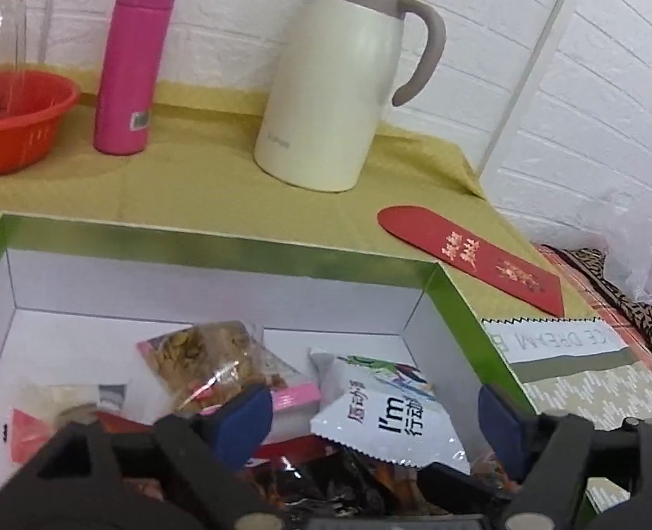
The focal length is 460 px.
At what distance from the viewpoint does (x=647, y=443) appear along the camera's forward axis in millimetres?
71

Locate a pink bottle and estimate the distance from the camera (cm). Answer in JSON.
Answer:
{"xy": [136, 59], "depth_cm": 40.0}

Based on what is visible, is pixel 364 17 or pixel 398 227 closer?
pixel 364 17

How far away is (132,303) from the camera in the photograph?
25.9 cm

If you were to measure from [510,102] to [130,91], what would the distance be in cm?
54.8

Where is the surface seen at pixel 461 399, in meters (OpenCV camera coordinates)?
(0.080, 0.080, 0.259)

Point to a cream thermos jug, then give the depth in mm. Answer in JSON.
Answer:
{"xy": [346, 78], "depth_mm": 448}

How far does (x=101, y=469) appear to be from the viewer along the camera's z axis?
7.4cm

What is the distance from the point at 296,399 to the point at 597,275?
2.506 ft

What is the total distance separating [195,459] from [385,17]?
0.456 m

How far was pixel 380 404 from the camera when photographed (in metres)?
0.214

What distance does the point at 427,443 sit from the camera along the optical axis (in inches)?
8.06

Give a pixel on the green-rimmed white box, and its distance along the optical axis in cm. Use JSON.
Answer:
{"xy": [210, 242], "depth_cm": 25.0}

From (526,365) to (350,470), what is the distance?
223mm

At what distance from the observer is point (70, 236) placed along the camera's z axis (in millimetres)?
225

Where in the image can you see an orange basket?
(1, 126)

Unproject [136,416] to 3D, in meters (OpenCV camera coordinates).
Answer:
(-0.100, 0.076, 0.215)

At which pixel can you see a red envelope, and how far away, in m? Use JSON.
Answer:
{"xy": [469, 257], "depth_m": 0.477}

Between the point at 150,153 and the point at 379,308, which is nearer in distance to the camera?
the point at 379,308

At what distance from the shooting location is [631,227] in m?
0.797

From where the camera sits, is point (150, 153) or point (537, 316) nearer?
point (537, 316)

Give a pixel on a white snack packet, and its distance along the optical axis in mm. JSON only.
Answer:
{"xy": [383, 419], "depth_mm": 208}

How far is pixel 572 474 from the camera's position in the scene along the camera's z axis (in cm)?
6.6
